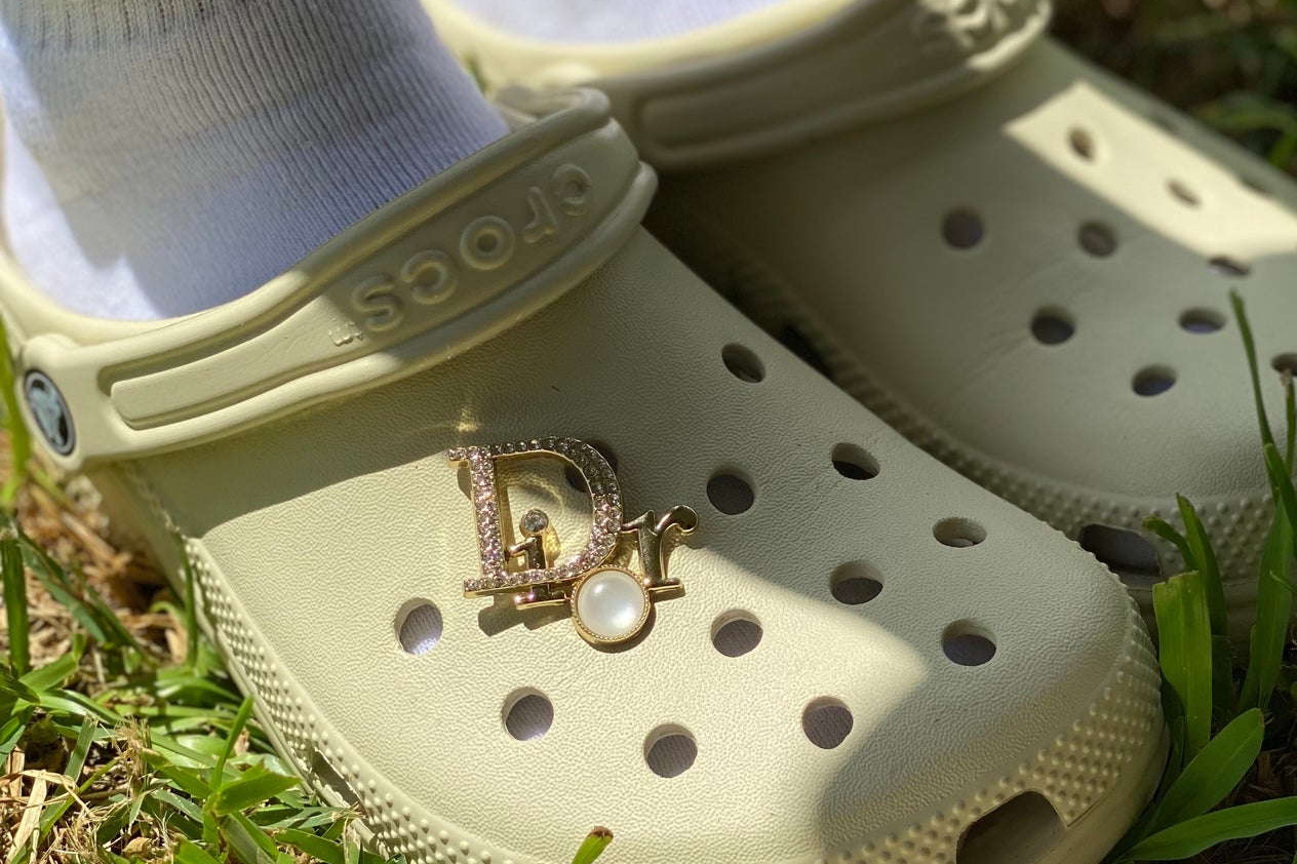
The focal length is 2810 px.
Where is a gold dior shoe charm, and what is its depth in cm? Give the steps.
Pixel: (584, 574)
Edges: (449, 458), (680, 593)
Apparent size = √((680 - 449)² + (593 - 458)²) = 268 px
Physical size ≈ 4.1 cm
Depth = focal length × physical size / apparent size = 2810 × 4.1 / 268 = 43.0 cm
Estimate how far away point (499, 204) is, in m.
0.431
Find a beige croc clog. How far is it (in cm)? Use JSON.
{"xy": [1009, 237], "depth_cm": 50.2}
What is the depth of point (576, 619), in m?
0.431
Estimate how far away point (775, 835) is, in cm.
41.3
